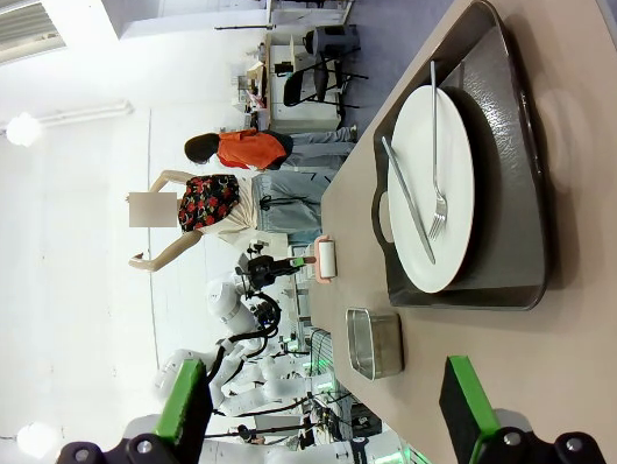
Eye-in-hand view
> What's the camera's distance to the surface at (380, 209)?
About 0.78 metres
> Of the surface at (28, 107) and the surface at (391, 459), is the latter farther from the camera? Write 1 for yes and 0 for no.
0
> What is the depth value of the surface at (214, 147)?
About 4.02 metres
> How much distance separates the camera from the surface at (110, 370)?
About 3.92 metres
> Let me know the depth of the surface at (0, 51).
About 3.46 metres
